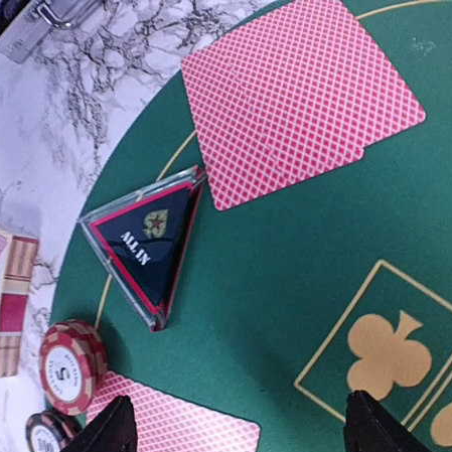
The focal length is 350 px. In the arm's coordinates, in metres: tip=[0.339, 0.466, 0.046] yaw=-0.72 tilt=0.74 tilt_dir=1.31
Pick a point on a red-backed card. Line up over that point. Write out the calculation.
Red-backed card: at (191, 443)
Going straight down, the gripper lands at: (271, 391)
Gap right in the image ≈ -0.035 m
Gap up in the image ≈ -0.027 m
Image right, in the arm's axes = (cos(yaw), sin(yaw)) = (cos(-0.72), sin(-0.72)) = (0.752, -0.659)
Image up, in the arm's axes = (-sin(yaw), cos(yaw)) = (0.659, 0.752)
Move = gap right × image right + gap up × image up = -0.035 × (0.752, -0.659) + (-0.027) × (0.659, 0.752) = (-0.044, 0.003) m
New position = tip + move = (0.339, 0.466) + (-0.044, 0.003) = (0.295, 0.469) m
Distance to move = √((-0.044)² + 0.003²) = 0.044 m
Lined up to begin with (within 0.02 m)? 0.044 ≥ 0.02, so no
